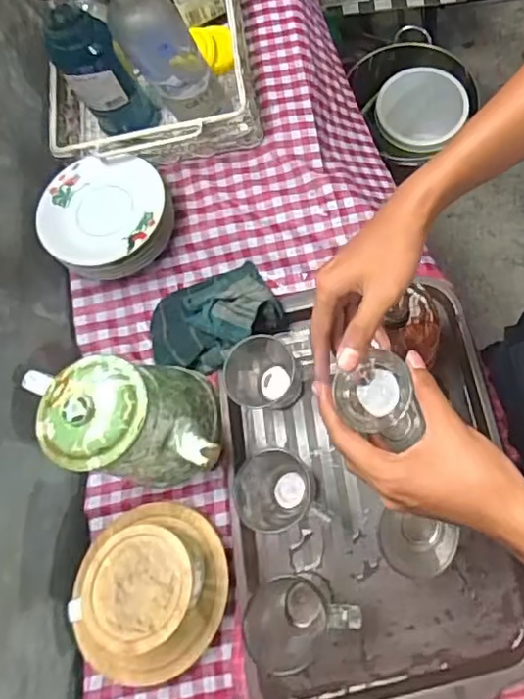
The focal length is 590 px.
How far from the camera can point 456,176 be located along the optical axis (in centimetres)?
40.5

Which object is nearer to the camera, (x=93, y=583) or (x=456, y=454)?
(x=456, y=454)

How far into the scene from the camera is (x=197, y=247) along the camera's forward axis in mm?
789

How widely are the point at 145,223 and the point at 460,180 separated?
0.43m

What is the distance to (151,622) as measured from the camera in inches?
25.01

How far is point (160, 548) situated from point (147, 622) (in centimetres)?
5.7

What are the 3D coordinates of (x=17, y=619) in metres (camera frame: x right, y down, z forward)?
(-0.213, 0.232, 0.691)

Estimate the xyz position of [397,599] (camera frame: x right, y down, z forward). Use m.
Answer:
(0.152, 0.249, 0.684)

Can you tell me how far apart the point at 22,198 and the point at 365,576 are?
1.901 feet

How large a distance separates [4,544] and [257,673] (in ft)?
0.90

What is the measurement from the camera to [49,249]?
29.63 inches

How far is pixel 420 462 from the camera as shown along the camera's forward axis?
0.40 meters

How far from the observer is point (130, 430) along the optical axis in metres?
0.59

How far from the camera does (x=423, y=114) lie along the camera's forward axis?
1.39m

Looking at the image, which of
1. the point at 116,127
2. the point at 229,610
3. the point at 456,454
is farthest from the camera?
the point at 116,127

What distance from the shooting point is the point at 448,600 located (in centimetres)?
67.1

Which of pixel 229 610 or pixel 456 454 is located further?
pixel 229 610

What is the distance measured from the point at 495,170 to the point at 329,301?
162 mm

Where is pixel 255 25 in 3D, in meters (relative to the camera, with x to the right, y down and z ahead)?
(-0.013, -0.495, 0.829)

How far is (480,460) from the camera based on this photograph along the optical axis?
0.39 meters

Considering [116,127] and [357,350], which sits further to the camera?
[116,127]

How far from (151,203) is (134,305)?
0.462 feet

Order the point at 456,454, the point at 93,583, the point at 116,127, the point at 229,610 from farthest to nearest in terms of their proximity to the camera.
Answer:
the point at 116,127, the point at 229,610, the point at 93,583, the point at 456,454
